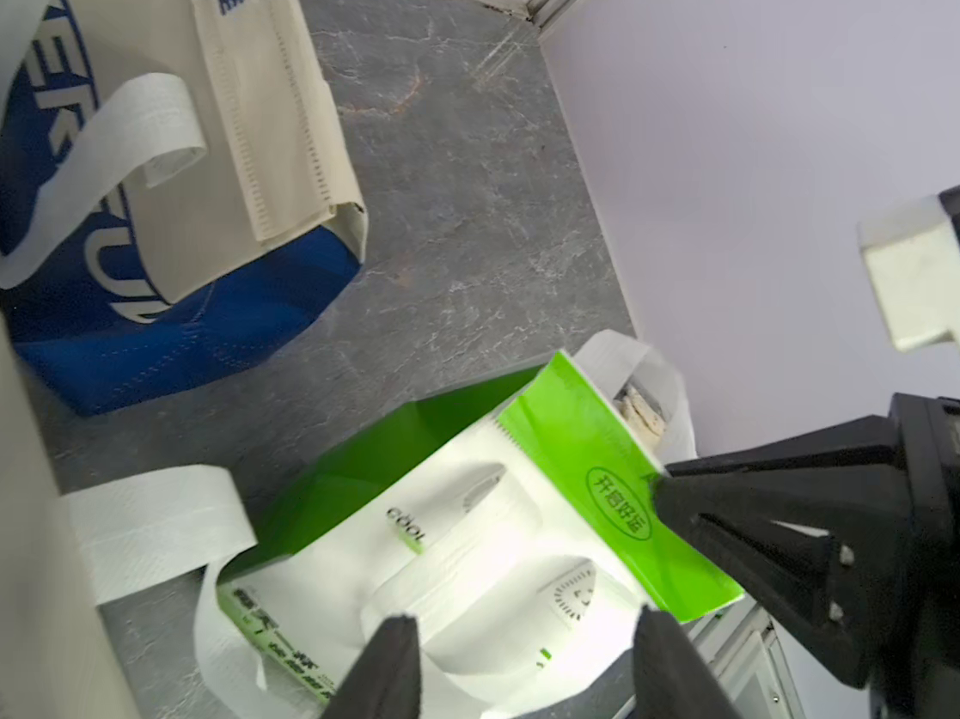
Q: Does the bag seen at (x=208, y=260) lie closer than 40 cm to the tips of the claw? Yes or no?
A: Yes
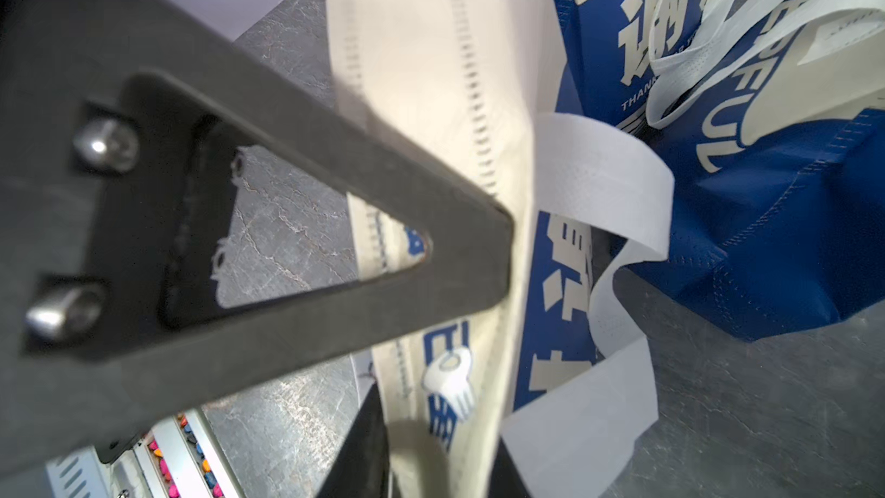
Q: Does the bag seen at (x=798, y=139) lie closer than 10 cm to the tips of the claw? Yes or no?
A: No
